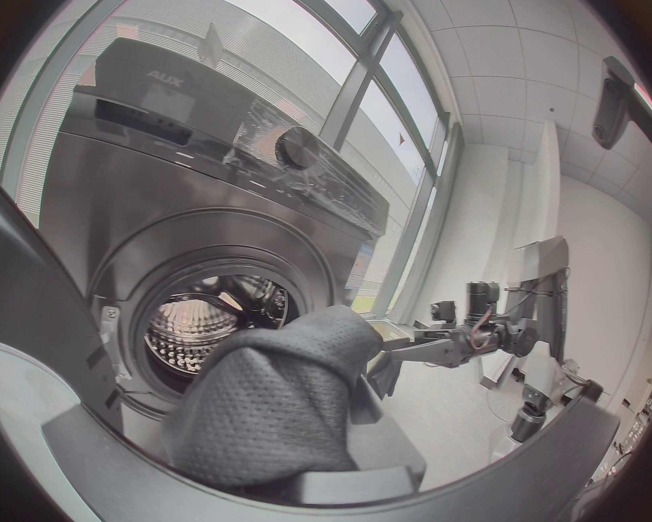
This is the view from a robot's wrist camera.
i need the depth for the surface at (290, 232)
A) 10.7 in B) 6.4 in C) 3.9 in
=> A)
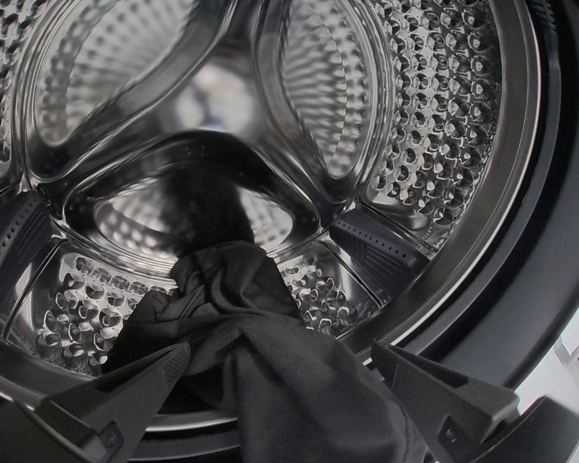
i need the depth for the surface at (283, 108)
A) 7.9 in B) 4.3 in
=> A)
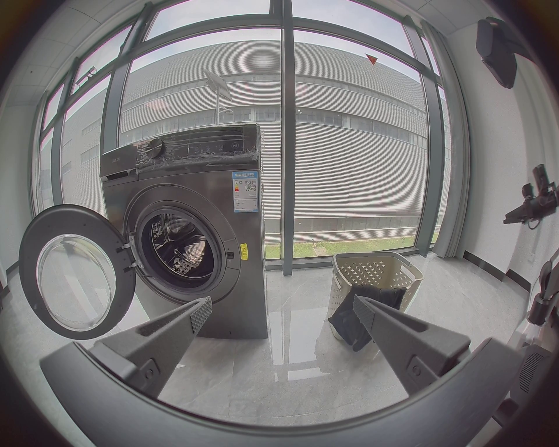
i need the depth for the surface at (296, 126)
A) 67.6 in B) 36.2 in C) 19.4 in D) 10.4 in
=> B)
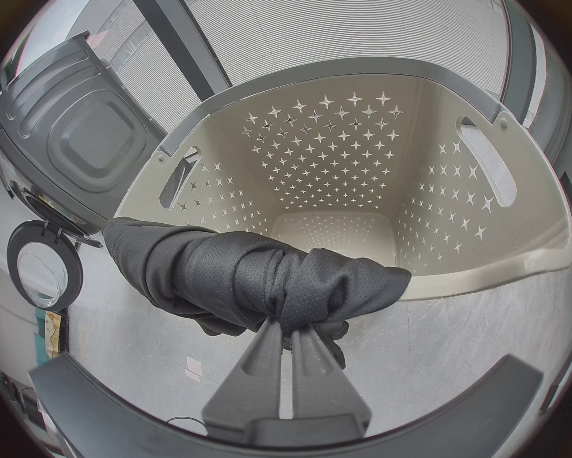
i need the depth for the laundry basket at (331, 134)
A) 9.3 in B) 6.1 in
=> A)
